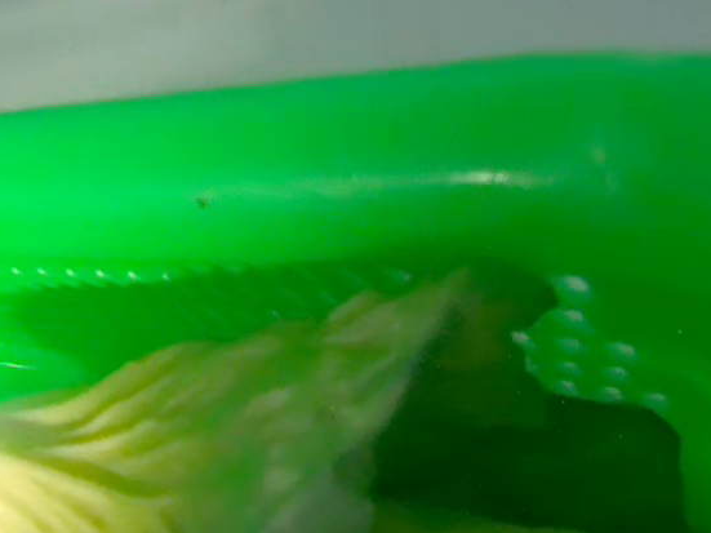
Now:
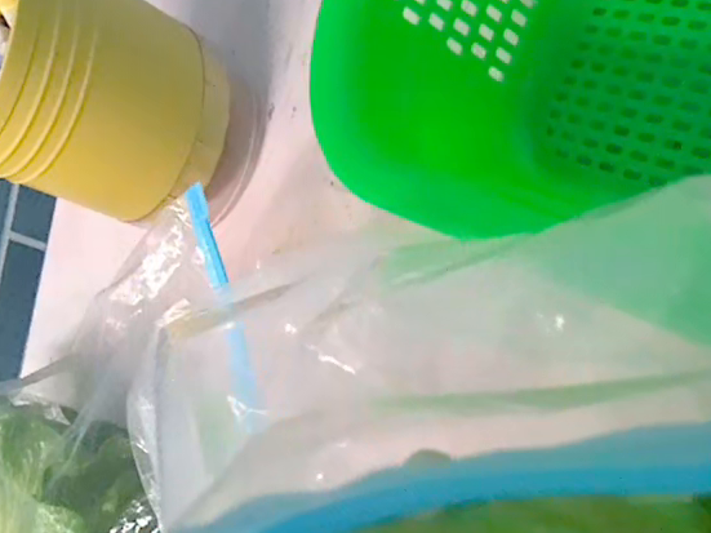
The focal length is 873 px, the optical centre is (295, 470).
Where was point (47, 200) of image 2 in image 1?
out of view
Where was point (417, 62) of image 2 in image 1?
out of view
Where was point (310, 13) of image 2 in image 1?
out of view
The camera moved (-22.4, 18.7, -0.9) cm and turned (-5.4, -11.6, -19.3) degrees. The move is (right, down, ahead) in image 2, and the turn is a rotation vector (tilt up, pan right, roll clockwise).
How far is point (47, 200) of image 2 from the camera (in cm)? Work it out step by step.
In image 1: out of view, so can't triangulate
Depth by eye: about 75.1 cm
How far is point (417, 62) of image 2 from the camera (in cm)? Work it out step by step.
In image 1: out of view, so can't triangulate
Depth by eye: about 34.8 cm
